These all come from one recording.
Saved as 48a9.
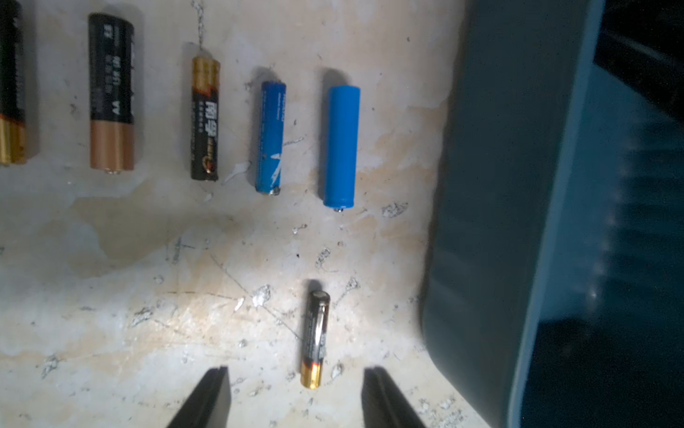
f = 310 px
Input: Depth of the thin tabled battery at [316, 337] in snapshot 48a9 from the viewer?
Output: Its depth is about 14.8 centimeters.
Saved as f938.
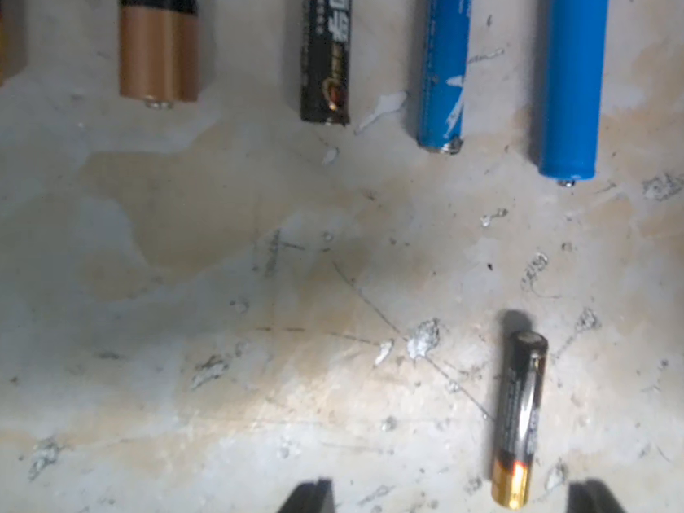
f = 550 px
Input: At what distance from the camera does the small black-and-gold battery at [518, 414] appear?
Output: Its depth is about 13.7 centimeters.
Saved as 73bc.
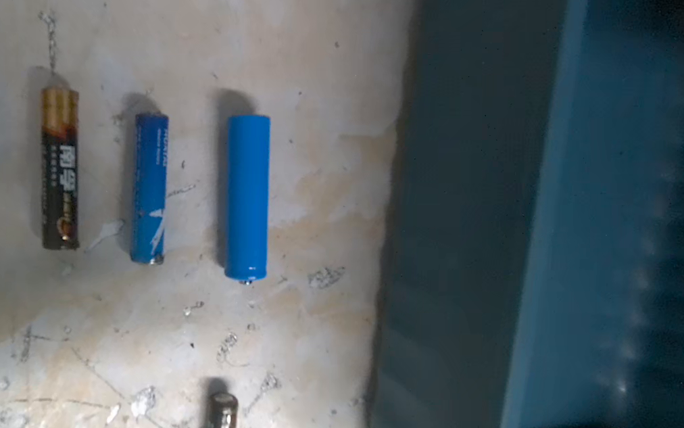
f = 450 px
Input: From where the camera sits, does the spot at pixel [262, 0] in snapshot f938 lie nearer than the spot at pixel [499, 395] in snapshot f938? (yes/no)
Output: Yes
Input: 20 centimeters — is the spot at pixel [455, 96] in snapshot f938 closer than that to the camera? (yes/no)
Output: Yes
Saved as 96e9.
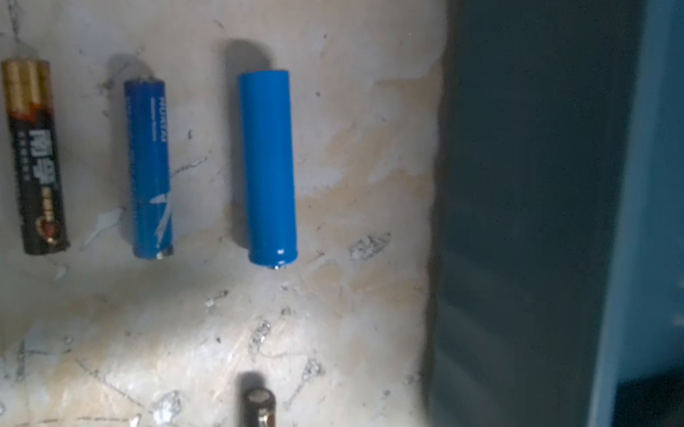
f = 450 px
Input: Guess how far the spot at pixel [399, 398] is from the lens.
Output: 16.4 centimeters from the camera.
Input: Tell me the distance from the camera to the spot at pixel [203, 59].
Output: About 11.5 centimeters.
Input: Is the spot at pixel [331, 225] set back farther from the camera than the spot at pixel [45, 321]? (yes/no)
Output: Yes
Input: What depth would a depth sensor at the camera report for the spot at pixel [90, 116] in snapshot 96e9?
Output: Its depth is about 10.5 centimeters.
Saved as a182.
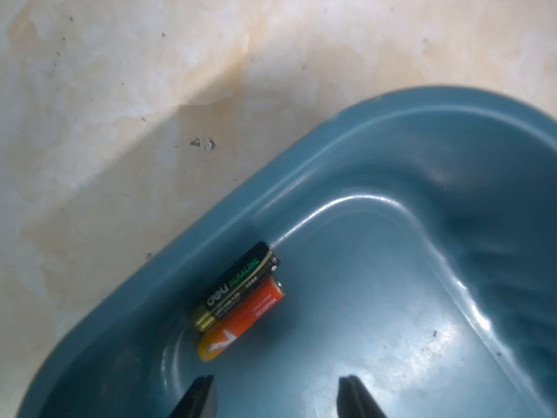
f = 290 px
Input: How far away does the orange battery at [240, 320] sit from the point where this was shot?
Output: The depth is 11.8 centimeters.
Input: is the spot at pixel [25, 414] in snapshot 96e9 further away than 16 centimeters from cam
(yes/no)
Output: No
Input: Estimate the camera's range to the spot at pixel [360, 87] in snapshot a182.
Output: Around 13.3 centimeters.
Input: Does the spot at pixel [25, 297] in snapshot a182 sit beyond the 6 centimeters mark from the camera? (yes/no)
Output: Yes
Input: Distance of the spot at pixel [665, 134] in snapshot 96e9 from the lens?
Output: Around 19.0 centimeters.
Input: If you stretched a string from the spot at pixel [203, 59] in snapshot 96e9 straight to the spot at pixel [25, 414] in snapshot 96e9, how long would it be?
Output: roughly 10.1 centimeters
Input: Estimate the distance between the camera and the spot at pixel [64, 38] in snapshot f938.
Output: 12.0 centimeters, roughly.
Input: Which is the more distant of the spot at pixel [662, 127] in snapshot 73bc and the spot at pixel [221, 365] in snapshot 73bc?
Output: I'd go with the spot at pixel [662, 127] in snapshot 73bc.
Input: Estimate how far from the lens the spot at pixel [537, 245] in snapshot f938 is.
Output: Approximately 13.6 centimeters.
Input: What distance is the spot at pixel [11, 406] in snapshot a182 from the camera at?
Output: 13.1 centimeters.
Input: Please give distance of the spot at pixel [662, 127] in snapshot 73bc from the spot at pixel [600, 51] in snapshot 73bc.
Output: Approximately 4.7 centimeters.
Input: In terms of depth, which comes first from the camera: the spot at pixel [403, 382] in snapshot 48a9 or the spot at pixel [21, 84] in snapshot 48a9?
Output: The spot at pixel [21, 84] in snapshot 48a9, by the look of it.
